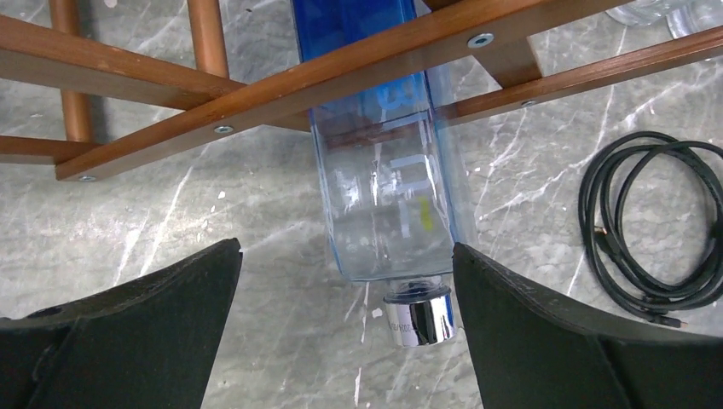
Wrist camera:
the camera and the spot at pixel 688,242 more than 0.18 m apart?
yes

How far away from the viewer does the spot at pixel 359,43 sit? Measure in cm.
Estimated at 11.4 cm.

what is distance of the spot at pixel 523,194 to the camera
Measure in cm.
It's about 29.0 cm away.

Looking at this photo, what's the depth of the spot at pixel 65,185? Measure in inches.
Looks like 8.2 in.

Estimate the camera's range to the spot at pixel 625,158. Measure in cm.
Roughly 31.4 cm.

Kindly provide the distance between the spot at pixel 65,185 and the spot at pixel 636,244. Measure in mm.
Looks like 426 mm.

